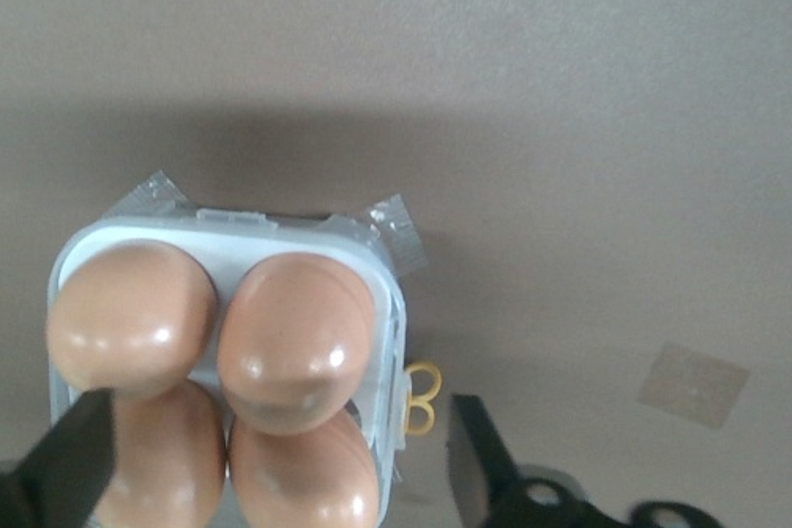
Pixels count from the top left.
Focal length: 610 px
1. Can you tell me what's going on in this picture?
Four brown eggs sit in a pale plastic container taped to a plain brownish surface, with a gripper's dark fingers reaching in from the bottom of the view.
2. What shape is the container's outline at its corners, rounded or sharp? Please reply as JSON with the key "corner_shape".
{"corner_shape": "rounded"}
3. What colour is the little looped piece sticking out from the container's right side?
Yellow
4. How far should the jaws open to grab the egg at column 295, row 338 (centimetres)? Number only.
3.8
